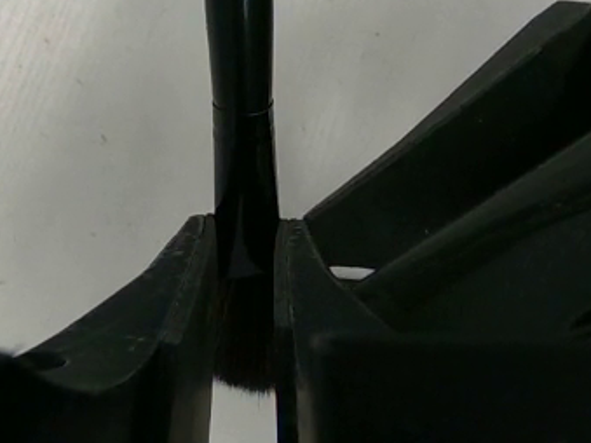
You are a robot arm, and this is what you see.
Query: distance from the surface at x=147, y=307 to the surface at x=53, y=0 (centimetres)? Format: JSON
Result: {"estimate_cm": 23.5}
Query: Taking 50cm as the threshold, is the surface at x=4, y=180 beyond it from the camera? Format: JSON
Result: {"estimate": false}
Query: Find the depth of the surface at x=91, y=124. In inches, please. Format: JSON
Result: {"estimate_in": 11.8}
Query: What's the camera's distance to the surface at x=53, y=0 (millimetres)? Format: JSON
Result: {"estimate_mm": 286}
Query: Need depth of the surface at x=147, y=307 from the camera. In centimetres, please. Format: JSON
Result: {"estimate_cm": 9.5}
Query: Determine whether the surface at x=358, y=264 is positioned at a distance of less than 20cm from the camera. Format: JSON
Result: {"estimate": true}
